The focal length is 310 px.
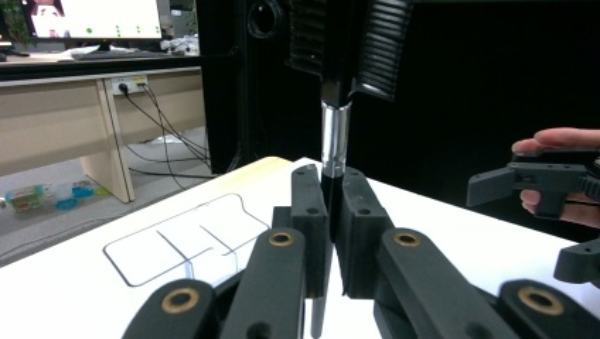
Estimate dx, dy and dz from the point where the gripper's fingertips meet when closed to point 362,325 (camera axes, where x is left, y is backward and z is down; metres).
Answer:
(-0.052, -0.186, 0.146)

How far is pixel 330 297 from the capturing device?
331 mm

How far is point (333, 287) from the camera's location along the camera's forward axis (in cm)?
34.3

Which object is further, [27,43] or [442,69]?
[27,43]

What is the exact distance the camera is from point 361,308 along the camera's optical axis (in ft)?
1.04

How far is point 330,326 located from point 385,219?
0.26 meters

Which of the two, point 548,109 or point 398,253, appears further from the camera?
point 548,109

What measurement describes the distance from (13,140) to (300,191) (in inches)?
62.61

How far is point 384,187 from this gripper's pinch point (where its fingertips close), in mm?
474

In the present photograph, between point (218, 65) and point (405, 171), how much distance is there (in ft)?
2.92

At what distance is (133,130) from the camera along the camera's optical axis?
155.8 cm

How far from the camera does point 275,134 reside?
4.772 feet

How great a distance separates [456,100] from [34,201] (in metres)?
1.97

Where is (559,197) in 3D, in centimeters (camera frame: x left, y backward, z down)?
(-20.5, -24.1, 2.2)

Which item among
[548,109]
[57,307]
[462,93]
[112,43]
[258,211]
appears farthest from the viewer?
[112,43]

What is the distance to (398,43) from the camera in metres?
0.07

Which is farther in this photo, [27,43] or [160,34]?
[160,34]

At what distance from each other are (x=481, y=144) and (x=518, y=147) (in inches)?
30.54

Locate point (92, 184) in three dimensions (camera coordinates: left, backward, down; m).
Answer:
(1.226, -1.803, 0.086)

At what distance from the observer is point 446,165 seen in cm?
101.8

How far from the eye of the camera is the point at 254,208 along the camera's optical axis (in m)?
0.48

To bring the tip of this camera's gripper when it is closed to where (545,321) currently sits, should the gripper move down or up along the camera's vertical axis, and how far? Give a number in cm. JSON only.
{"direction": "down", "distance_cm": 1.7}

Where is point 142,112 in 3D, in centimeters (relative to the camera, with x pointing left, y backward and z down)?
(80.3, -155.5, -29.3)

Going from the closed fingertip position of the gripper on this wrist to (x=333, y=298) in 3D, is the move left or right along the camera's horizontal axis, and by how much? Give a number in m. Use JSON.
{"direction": "right", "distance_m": 0.026}

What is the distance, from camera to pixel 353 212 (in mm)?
80

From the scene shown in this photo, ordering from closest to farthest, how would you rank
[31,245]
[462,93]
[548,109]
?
[548,109] → [462,93] → [31,245]

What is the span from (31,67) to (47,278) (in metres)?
0.75
